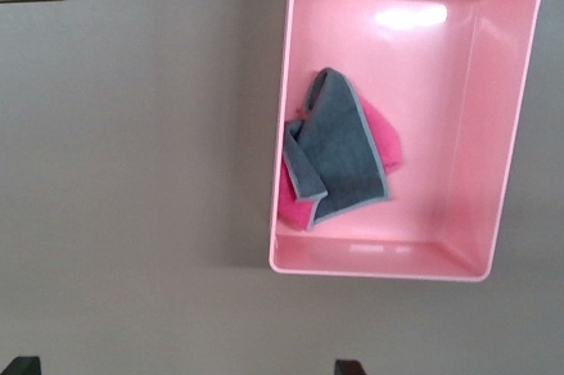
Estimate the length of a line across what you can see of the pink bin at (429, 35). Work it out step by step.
True span ≈ 25.0 cm
Opposite edges: (279, 110), (515, 125)
Apparent span = √((515 − 279)² + (125 − 110)²) = 236 px
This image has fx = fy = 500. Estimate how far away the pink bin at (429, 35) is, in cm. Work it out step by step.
Depth = focal length × true span ÷ apparent span = 500 × 25.0 ÷ 236 = 53.0 cm
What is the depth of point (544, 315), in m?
0.652
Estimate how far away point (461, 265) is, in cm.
56.1
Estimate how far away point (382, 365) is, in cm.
66.7
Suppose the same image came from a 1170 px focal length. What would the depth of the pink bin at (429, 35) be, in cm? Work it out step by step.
Depth = focal length × true span ÷ apparent span = 1170 × 25.0 ÷ 236 = 123.9 cm
